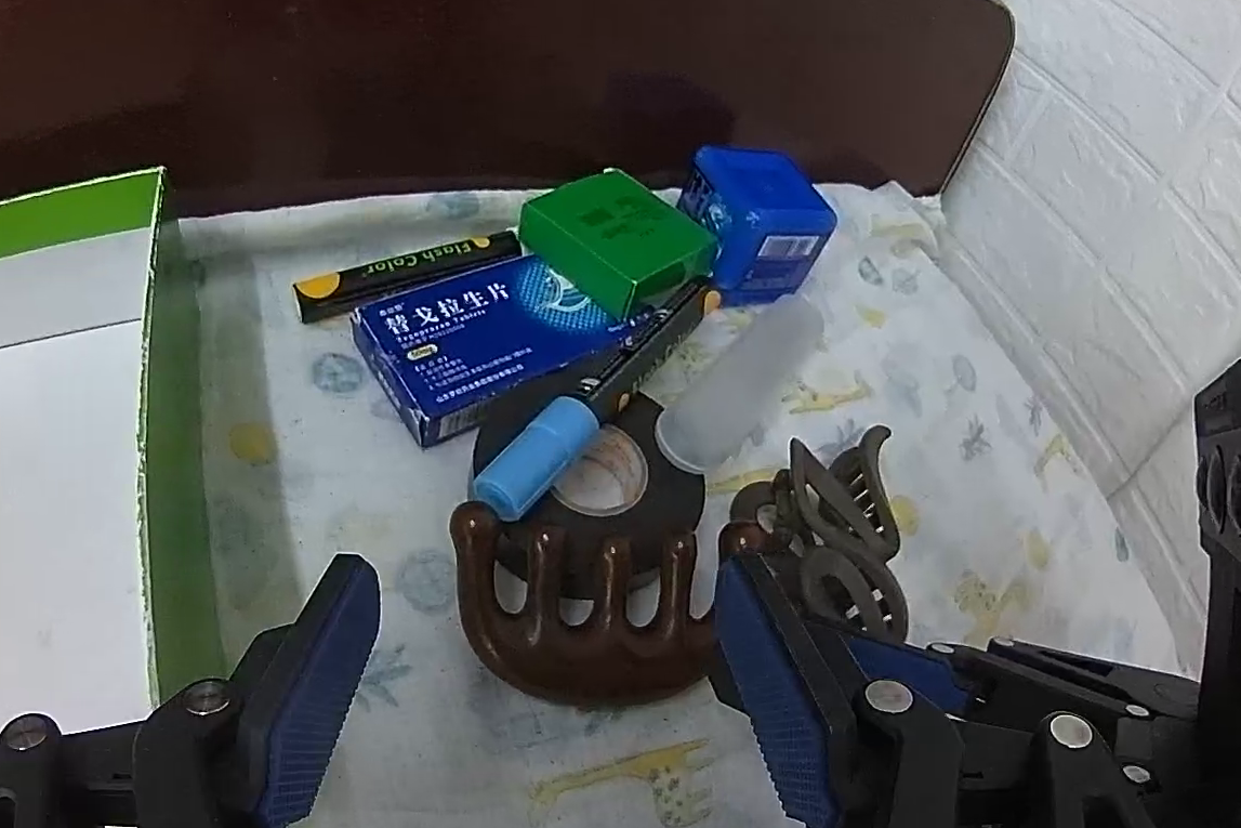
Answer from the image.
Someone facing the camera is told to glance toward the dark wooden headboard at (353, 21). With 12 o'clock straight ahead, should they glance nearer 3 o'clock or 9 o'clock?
3 o'clock
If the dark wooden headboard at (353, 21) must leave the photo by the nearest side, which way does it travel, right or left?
left
